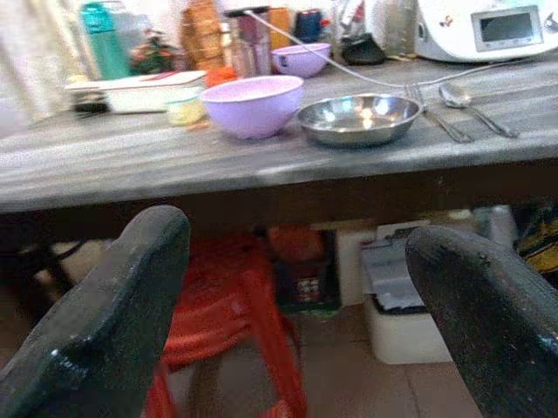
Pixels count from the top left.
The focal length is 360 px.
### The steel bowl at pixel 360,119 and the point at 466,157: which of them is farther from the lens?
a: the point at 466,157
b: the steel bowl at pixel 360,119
b

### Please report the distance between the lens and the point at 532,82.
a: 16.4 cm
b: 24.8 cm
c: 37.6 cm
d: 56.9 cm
d

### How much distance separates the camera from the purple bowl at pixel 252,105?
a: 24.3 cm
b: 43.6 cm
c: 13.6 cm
b

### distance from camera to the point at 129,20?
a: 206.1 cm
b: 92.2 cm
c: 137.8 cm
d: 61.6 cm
b

